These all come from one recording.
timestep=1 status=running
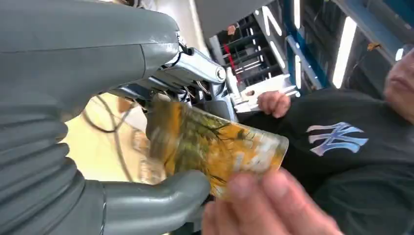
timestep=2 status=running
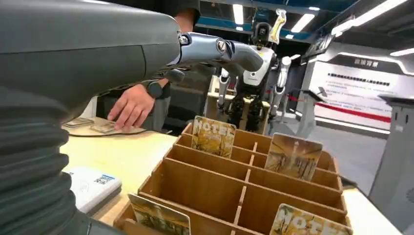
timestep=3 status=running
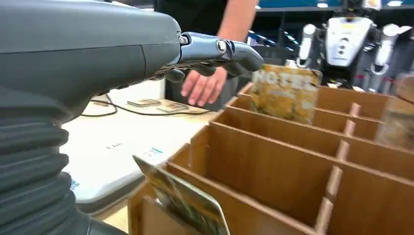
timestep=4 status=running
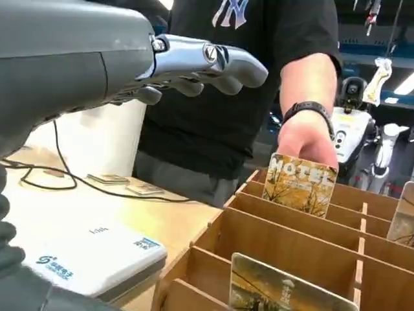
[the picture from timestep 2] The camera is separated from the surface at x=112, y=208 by 28 centimeters.
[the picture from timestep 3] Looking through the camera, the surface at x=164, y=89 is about 68 centimeters away.
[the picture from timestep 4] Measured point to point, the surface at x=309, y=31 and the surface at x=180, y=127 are 33 centimeters apart.
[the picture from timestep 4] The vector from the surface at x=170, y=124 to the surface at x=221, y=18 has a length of 26 centimeters.
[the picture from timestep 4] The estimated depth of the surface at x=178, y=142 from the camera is 68 centimeters.
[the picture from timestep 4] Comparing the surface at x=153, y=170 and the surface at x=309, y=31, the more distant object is the surface at x=153, y=170.
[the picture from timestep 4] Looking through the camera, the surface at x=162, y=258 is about 28 centimeters away.
